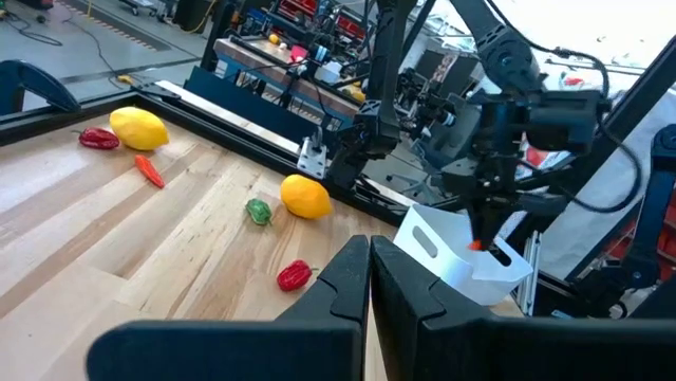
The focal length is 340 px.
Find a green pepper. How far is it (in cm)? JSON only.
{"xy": [259, 211], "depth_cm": 43.4}
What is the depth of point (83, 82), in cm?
249.2
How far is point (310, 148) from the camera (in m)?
0.701
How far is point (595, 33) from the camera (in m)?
3.543
